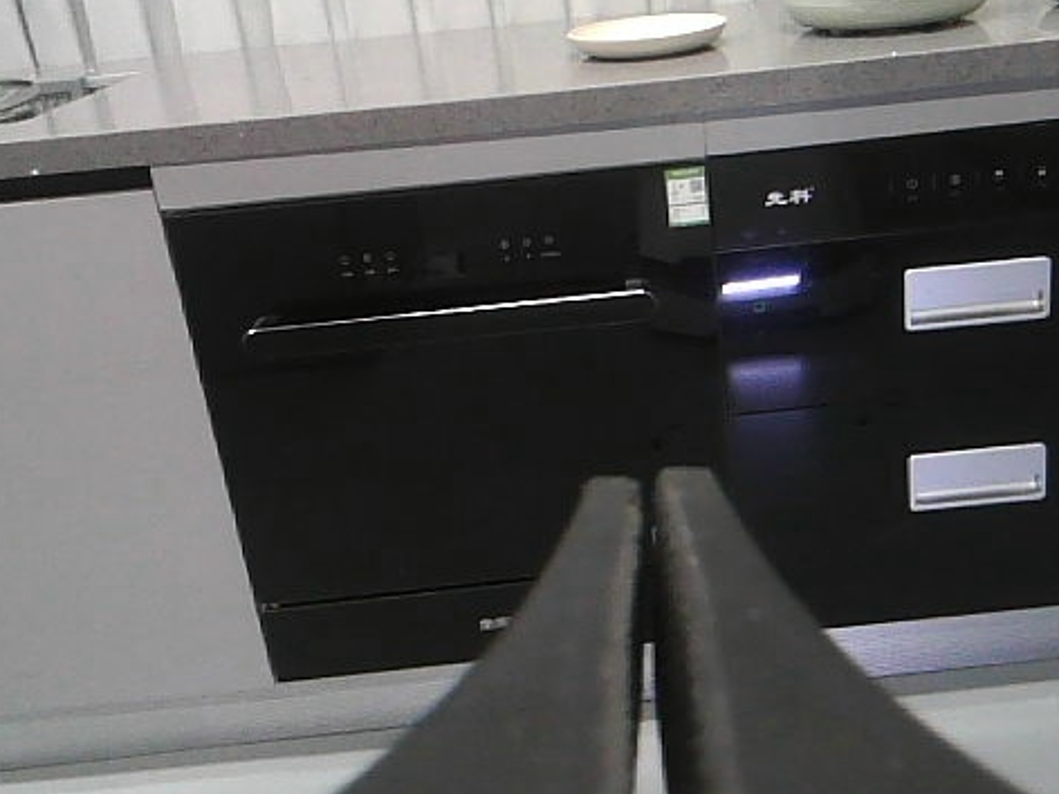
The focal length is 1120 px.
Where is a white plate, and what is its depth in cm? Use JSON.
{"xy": [602, 41], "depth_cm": 127.8}
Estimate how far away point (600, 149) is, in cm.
118.6
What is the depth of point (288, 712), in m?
1.42
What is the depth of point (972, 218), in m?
1.23
